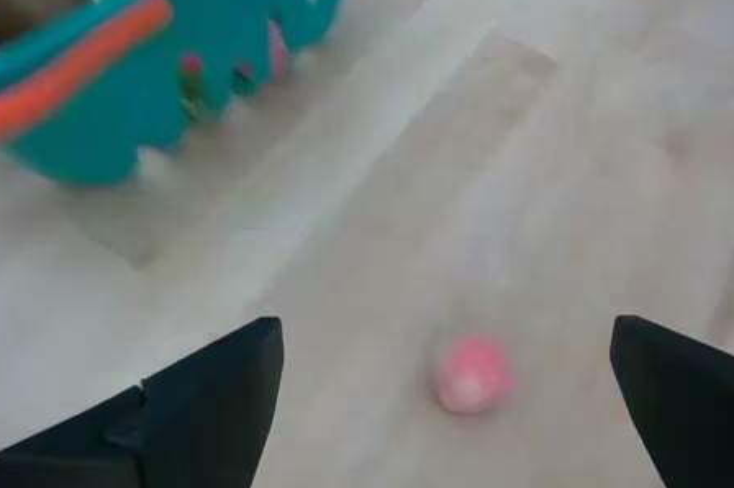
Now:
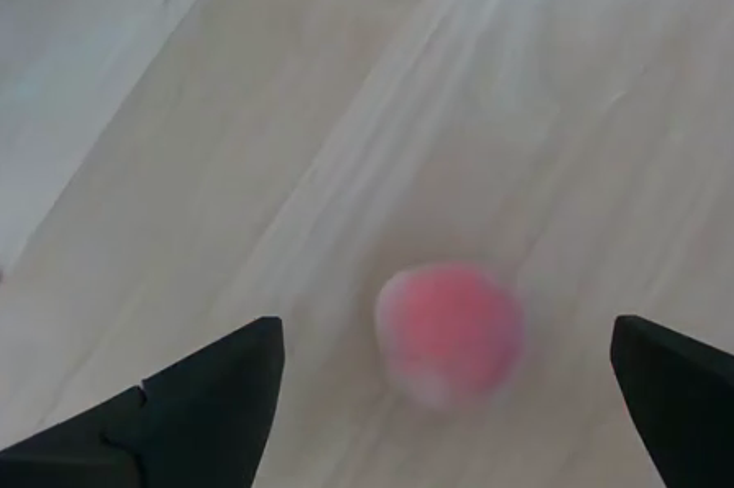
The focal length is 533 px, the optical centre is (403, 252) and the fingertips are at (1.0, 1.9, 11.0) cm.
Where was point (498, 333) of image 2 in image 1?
[501, 374]
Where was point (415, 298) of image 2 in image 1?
[460, 350]
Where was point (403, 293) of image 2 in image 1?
[453, 348]
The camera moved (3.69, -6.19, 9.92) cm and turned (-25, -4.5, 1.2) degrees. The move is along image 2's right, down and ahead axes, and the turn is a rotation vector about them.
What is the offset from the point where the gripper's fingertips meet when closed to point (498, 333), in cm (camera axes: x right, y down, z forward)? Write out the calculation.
In image 1: (501, 374)
Lens distortion: small
With the camera's turn undone = (501, 374) rotated by (25, 4.5, -1.2) degrees = (545, 135)
Disparity in y = 135 − 333 = -198 px
Pixels from centre = 135 − 252 = -117 px
Depth = (focal length × move down − pixels from centre × move ahead) ÷ disparity = (533 × (-6.19) − (-117) × 9.92) ÷ (-198) = (-3299.27 − (-1160.64)) ÷ (-198) = -2138.63 ÷ (-198) = 10.8 cm
Right of the camera = (x − centre x) × depth ÷ focal length = (498 − 403) × 10.8 ÷ 533 = 1.9 cm
Down from the camera = (y − centre y) × depth ÷ focal length = (333 − 252) × 10.8 ÷ 533 = 1.6 cm
From the fingertips = (right, down, depth) − fingertips = (1.9, 1.6, 10.8) − (1.0, 1.9, 11.0) = (0.9, -0.3, -0.2) cm
Would the fingertips close on that exact spot? yes
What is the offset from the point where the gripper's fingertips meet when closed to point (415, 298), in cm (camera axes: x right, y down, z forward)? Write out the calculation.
In image 1: (460, 350)
Lens distortion: small
With the camera's turn undone = (460, 350) rotated by (25, 4.5, -1.2) degrees = (504, 111)
Disparity in y = 111 − 298 = -187 px
Pixels from centre = 111 − 252 = -141 px
Depth = (focal length × move down − pixels from centre × move ahead) ÷ disparity = (533 × (-6.19) − (-141) × 9.92) ÷ (-187) = (-3299.27 − (-1398.72)) ÷ (-187) = -1900.55 ÷ (-187) = 10.2 cm
Right of the camera = (x − centre x) × depth ÷ focal length = (415 − 403) × 10.2 ÷ 533 = 0.2 cm
Down from the camera = (y − centre y) × depth ÷ focal length = (298 − 252) × 10.2 ÷ 533 = 0.9 cm
From the fingertips = (right, down, depth) − fingertips = (0.2, 0.9, 10.2) − (1.0, 1.9, 11.0) = (-0.8, -1.0, -0.8) cm
Would the fingertips close on that exact spot? maybe
